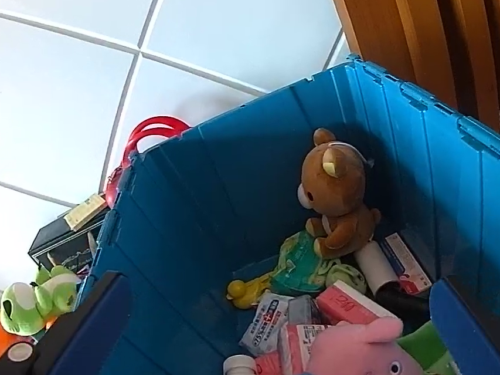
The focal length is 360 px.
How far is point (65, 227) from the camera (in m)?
0.75
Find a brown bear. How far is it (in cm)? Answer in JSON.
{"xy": [332, 186], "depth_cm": 51.2}
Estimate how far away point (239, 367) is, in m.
0.42
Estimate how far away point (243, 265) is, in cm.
71.2
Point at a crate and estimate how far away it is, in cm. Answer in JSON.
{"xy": [206, 210], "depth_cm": 64.8}
